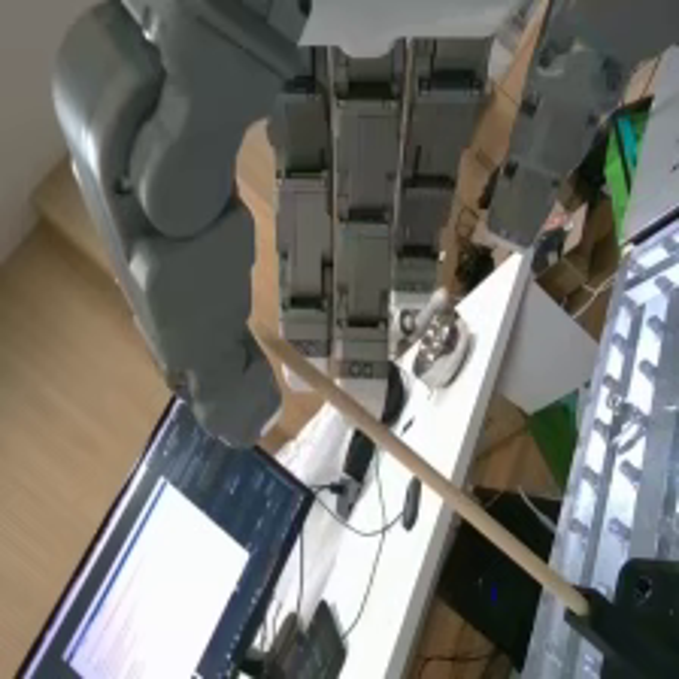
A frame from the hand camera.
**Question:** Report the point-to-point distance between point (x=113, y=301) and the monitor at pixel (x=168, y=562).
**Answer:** 2.09 metres

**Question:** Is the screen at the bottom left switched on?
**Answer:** Yes, it's lit up.

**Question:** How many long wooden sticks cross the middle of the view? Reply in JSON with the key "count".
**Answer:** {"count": 1}

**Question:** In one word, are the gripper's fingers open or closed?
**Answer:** Open

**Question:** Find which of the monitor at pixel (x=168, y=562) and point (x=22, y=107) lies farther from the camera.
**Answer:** point (x=22, y=107)

